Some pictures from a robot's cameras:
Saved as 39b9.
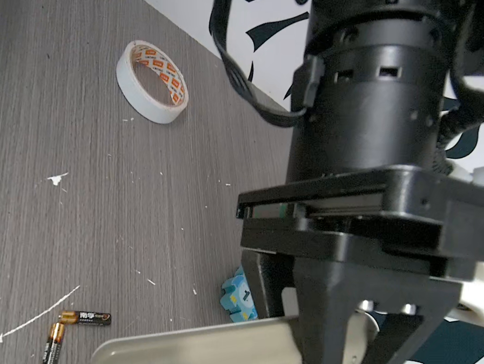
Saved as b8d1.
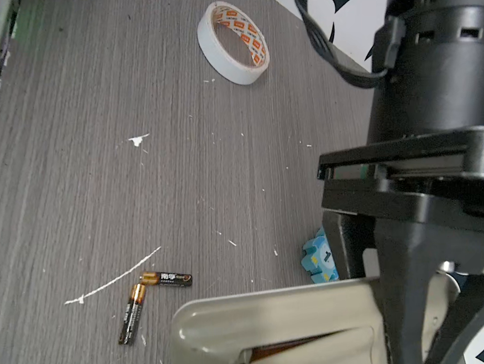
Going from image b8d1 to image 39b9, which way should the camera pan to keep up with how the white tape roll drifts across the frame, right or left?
left

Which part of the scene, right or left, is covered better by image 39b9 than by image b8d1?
right

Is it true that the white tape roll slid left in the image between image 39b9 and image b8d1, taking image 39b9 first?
no

